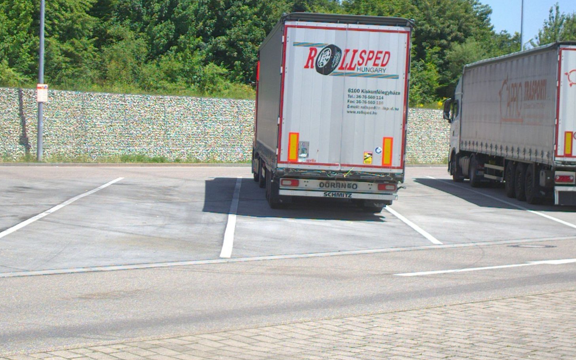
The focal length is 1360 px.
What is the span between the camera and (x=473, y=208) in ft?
105

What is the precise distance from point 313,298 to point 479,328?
3.24m

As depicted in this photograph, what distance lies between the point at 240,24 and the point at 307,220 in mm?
35044

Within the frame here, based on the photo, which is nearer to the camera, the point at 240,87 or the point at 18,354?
the point at 18,354

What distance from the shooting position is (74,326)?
11.2m

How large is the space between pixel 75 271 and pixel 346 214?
12.0 metres

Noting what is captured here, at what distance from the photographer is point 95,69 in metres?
53.9

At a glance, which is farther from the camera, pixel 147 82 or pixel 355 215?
pixel 147 82

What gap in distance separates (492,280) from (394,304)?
119 inches

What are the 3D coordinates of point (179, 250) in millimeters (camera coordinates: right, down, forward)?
(-1583, 1025, 19787)

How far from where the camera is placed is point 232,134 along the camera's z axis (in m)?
55.0

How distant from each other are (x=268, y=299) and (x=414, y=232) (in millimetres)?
11398

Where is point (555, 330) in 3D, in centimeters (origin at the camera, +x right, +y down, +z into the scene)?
(210, 117, 1068)

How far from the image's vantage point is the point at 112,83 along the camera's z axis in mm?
53218

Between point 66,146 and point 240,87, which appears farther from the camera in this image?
point 240,87

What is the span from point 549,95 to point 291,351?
25903 mm

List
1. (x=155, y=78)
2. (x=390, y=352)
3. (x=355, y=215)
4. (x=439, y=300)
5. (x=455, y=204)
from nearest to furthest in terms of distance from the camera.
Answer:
1. (x=390, y=352)
2. (x=439, y=300)
3. (x=355, y=215)
4. (x=455, y=204)
5. (x=155, y=78)

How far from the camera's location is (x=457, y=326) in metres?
10.7

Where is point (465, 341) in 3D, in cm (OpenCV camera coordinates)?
(130, 118, 999)

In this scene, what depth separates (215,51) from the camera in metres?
58.4

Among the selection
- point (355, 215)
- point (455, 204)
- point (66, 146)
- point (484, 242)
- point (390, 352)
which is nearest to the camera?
point (390, 352)

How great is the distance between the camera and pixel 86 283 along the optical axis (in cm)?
1512

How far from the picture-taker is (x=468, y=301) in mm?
13586
